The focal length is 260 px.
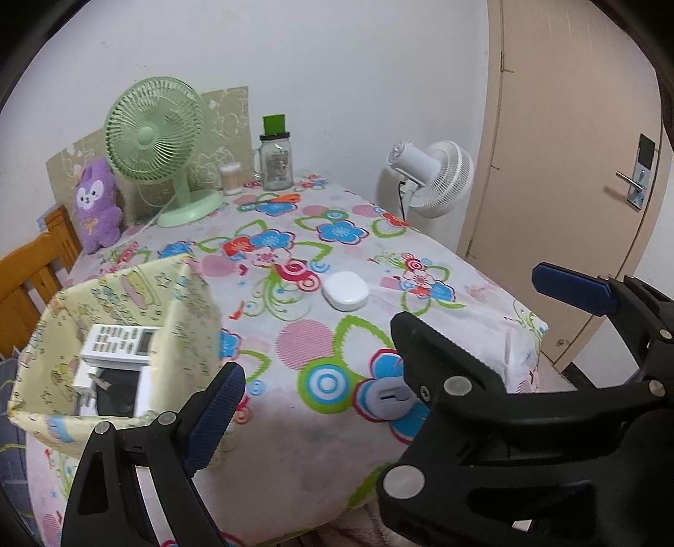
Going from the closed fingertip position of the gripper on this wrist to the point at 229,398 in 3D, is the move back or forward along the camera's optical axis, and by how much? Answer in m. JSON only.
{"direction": "back", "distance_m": 0.036}

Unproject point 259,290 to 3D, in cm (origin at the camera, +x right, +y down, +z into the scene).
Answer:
(-9.6, -0.4, 30.4)

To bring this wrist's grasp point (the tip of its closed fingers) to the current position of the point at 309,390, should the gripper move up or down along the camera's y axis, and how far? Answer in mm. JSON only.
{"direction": "down", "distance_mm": 47}

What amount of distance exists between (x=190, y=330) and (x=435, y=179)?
0.792 meters

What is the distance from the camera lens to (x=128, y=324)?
0.663 feet

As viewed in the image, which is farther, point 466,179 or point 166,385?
point 466,179

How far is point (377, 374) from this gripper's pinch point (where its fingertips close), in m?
0.104

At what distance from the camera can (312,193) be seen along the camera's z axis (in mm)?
549

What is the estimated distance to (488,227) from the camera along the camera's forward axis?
3.686 ft

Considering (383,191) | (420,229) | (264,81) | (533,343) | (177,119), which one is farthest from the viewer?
(420,229)

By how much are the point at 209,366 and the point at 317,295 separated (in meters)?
0.150

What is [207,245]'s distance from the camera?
0.389 m

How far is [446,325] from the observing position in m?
0.262

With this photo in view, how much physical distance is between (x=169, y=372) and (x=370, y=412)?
15.1 cm

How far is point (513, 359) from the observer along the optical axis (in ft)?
0.727

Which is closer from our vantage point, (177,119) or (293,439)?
(293,439)

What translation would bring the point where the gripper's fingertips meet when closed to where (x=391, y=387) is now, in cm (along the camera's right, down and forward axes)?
(4.3, 4.2, 6.9)

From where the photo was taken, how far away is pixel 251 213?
18.66 inches

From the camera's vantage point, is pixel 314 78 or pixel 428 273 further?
pixel 314 78

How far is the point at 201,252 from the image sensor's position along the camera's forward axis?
37.0 centimetres

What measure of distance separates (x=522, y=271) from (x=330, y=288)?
3.851 feet

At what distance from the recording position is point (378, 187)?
0.893 m

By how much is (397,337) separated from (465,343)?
0.609 ft

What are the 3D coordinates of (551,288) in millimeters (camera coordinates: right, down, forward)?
(124, -4, 114)

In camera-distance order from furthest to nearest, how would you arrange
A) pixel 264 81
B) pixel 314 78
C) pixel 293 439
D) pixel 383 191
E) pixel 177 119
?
pixel 383 191, pixel 314 78, pixel 264 81, pixel 177 119, pixel 293 439

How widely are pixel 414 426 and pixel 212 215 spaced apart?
52.1cm

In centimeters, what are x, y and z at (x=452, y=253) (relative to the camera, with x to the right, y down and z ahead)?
(17.5, -6.2, 37.1)
